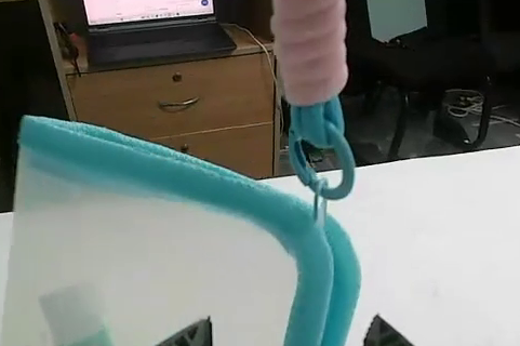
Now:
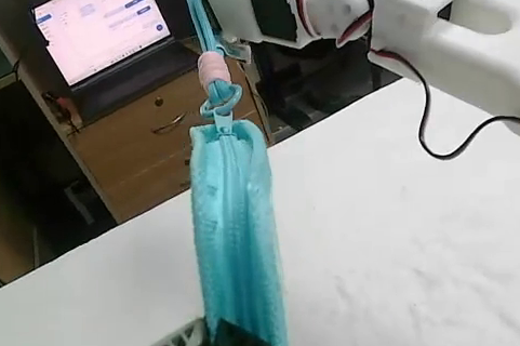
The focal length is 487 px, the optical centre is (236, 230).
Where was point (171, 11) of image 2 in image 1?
out of view
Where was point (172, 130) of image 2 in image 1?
[180, 111]
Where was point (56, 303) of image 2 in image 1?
out of view
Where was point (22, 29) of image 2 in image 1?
out of view
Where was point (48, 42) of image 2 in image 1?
out of view
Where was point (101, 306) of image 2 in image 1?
[15, 307]
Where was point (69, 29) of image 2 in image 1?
out of view
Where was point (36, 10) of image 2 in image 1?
out of view
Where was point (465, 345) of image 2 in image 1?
out of view
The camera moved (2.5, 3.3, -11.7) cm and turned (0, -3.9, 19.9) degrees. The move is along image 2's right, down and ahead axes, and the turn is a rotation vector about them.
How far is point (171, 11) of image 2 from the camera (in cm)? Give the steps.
In image 1: out of view, so can't triangulate
Estimated depth ≈ 164.3 cm
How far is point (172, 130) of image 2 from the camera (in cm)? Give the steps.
In image 1: (180, 111)
Lens distortion: small
Corrected for the turn = (180, 111) rotated by (0, 3.9, -19.9) degrees = (176, 132)
Disparity in x = 176 - 172 = 4 px, too small to triangulate
Estimated depth ≈ 155.1 cm
